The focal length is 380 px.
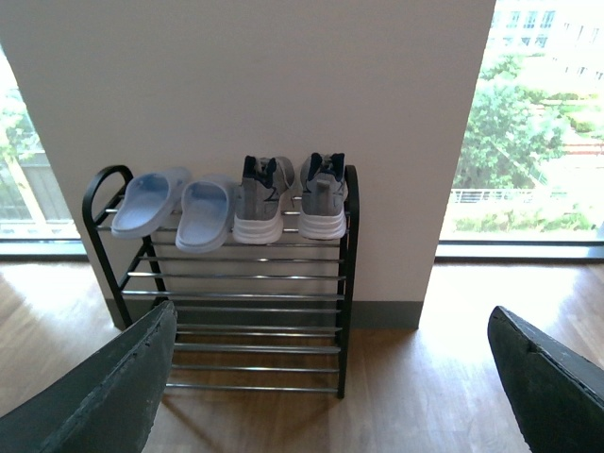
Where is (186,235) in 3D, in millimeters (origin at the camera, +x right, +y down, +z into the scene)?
(-189, 7, 613)

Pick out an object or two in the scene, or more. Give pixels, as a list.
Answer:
- white wall (284,85)

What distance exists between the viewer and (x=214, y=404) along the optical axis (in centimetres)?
89.1

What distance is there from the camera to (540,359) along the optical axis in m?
0.079

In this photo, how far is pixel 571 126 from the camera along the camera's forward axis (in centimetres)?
117.1

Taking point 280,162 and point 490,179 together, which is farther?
point 490,179

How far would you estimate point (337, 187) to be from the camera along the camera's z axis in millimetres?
591

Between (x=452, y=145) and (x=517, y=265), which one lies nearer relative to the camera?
(x=452, y=145)

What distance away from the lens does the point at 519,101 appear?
1.124 meters

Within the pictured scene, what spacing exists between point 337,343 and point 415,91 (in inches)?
25.77

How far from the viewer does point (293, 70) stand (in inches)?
25.47

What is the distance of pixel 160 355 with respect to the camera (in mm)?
89

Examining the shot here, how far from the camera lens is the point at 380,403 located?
89.2 centimetres

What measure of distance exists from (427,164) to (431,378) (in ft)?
1.814

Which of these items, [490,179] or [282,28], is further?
[490,179]

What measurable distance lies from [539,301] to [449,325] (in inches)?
13.47

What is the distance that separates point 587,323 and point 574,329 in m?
0.062

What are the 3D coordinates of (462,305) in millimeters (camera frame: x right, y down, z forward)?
(495, 229, 1155)
